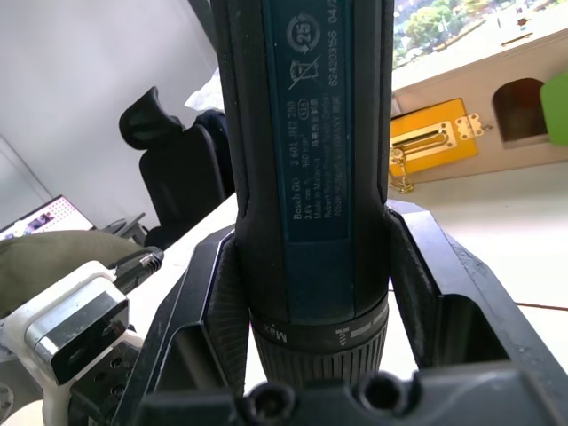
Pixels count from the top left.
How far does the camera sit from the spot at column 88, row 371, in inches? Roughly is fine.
About 7 in
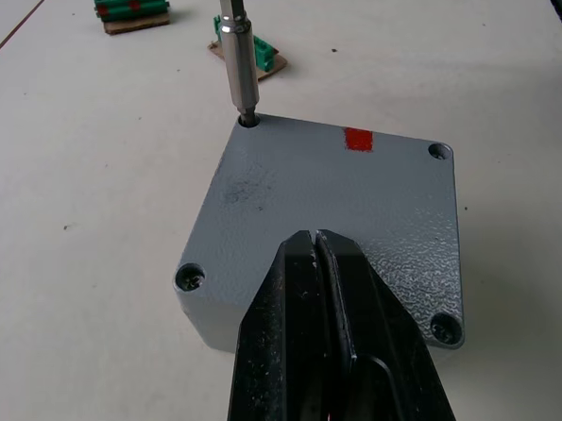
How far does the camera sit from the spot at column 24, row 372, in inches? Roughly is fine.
About 5 in
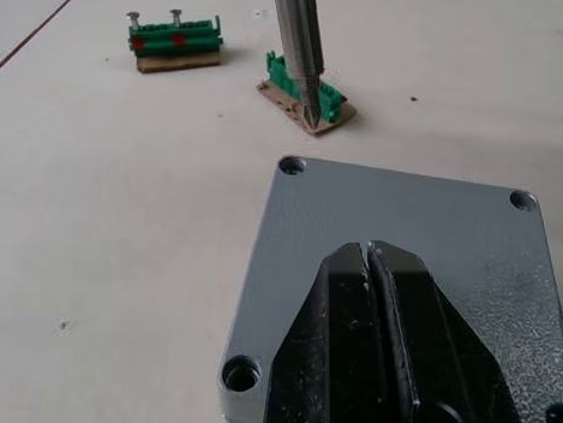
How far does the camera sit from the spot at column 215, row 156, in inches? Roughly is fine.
About 9 in
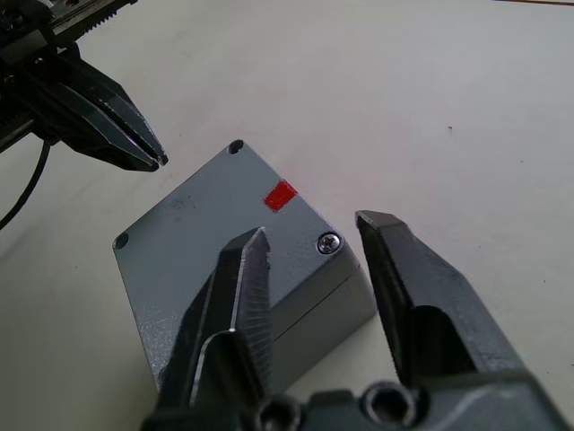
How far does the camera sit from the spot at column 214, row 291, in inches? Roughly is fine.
About 3 in
